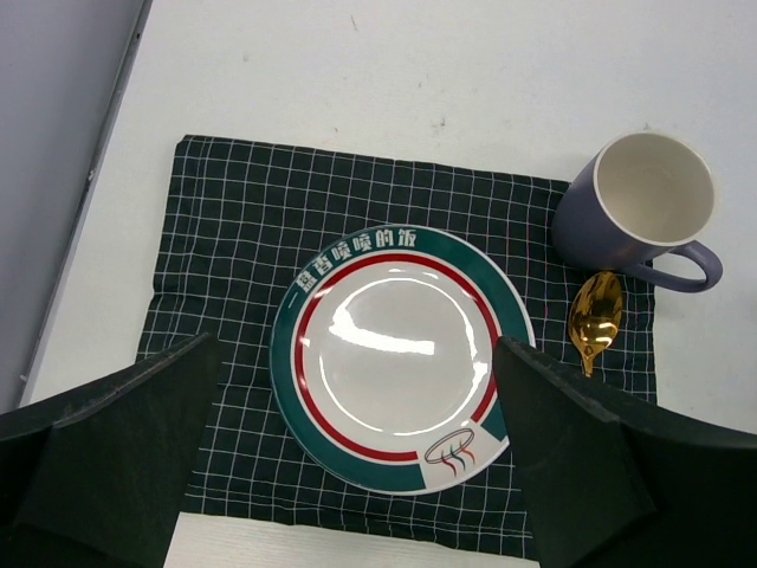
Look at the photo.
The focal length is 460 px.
### How far do I shift left or right to line up with the cloth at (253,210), in meters? Digits only. Use signs: + is right.
-0.093

### Hey, is the plate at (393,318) within 0.3 metres of your fingertips right now? Reply YES or NO.
YES

### would 0.07 metres of forward travel leave the gripper short of the mug
Reply YES or NO.
YES

### The gripper tips — how far from the gold spoon, in meters? Digits only.
0.270

### distance left right from fingers to the mug, in meters? Digits only. Positive means right.
+0.199

### Advance the TCP 0.4 metres along its approach direction: would it remain short of the cloth? Reply YES or NO.
NO

